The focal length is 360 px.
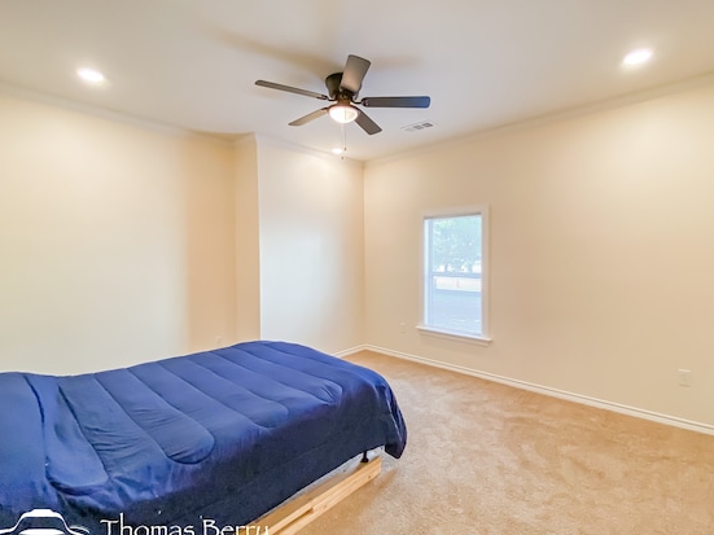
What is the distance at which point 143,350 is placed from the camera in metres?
3.70

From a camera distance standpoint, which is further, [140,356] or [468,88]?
[140,356]

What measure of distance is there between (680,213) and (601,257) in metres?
0.64

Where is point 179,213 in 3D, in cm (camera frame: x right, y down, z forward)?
(-191, -59, 393)

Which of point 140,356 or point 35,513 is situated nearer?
point 35,513

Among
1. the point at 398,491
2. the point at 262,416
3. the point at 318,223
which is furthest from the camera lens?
the point at 318,223

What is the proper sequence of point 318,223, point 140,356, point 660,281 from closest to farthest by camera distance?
point 660,281 < point 140,356 < point 318,223

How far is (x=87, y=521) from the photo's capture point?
47.6 inches

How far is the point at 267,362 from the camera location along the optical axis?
2.60 meters

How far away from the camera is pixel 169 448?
59.7 inches

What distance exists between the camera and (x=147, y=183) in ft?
12.1

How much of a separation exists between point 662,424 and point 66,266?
17.2 feet

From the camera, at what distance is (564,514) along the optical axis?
191 cm

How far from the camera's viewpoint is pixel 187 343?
13.2ft

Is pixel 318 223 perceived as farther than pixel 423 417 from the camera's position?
Yes

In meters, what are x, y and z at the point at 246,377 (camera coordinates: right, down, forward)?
(-0.70, 0.70, 2.30)

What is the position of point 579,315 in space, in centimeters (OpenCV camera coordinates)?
(212, 45, 332)

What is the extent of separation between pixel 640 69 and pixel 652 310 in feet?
6.25

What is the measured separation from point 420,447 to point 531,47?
287 cm

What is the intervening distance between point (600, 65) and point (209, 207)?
3911 mm

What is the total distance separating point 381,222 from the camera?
502cm

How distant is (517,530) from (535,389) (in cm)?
206

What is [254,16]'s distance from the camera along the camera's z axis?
80.8 inches
